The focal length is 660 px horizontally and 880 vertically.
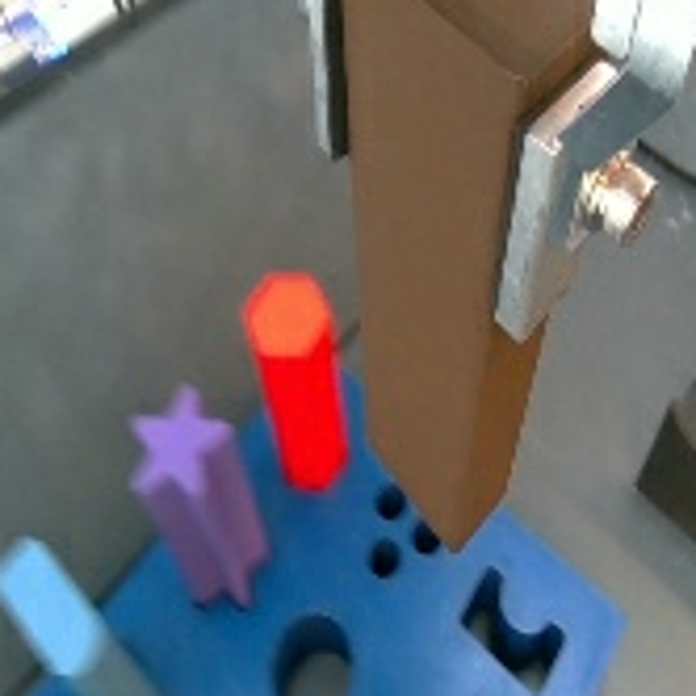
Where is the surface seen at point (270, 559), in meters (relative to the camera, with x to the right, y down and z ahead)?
(-0.043, 0.090, 0.376)

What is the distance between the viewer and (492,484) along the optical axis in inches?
8.44

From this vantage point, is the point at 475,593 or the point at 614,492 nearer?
the point at 475,593

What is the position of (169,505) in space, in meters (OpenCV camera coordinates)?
(-0.079, 0.053, 0.300)

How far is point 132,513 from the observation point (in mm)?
431

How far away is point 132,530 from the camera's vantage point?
1.415ft

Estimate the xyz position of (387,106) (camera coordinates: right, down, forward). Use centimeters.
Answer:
(0.9, -3.8, 13.7)

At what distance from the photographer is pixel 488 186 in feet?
0.397

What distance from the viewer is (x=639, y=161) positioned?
570 mm

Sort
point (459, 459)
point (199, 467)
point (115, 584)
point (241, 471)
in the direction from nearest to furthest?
1. point (459, 459)
2. point (199, 467)
3. point (241, 471)
4. point (115, 584)

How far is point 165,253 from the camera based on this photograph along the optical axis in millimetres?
435

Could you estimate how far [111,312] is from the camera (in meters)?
0.421

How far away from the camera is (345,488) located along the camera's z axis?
0.393 m

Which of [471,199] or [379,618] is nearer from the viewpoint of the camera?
[471,199]

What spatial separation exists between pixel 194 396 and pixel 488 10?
228mm

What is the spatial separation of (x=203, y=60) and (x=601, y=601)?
35.3 centimetres

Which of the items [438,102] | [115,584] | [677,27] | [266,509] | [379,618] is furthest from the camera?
[115,584]

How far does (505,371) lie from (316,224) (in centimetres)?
33.0

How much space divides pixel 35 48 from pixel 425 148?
0.566m

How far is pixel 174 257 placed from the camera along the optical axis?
1.436 ft

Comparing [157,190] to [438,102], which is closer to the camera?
[438,102]

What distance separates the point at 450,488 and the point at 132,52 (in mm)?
328

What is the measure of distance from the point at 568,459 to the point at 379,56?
361 mm
